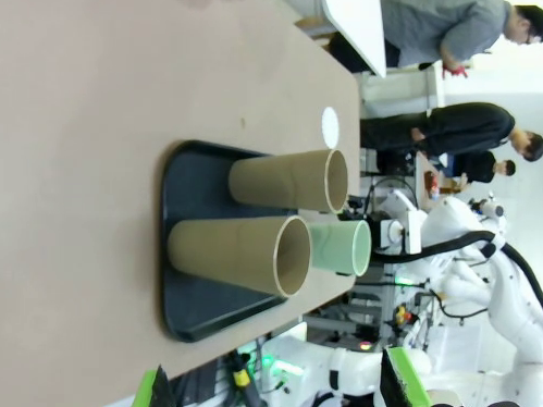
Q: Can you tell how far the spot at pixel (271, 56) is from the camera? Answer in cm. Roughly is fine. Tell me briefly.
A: 68 centimetres or so.
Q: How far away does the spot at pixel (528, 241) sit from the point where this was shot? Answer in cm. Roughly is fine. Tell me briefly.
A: Roughly 377 centimetres.
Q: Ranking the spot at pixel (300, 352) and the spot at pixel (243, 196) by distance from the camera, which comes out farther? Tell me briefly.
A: The spot at pixel (300, 352) is further away.
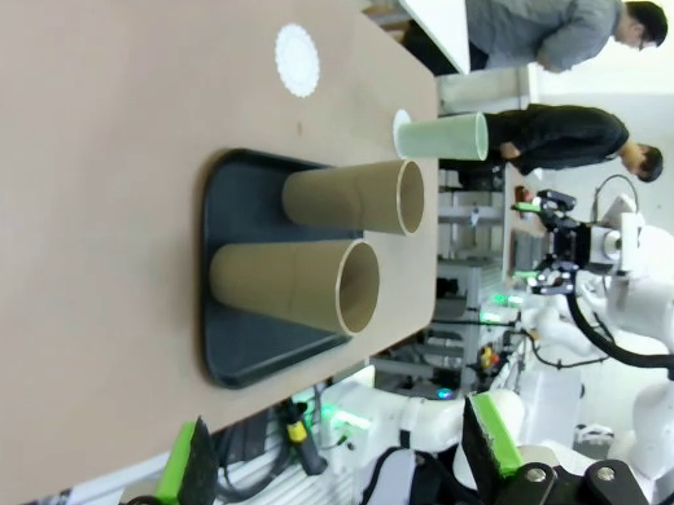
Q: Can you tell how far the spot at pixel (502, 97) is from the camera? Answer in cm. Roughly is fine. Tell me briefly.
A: 346 centimetres or so.
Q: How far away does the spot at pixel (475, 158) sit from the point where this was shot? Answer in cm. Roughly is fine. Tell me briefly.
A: Roughly 81 centimetres.
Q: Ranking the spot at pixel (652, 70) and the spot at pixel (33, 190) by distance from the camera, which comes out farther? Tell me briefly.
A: The spot at pixel (652, 70) is further away.
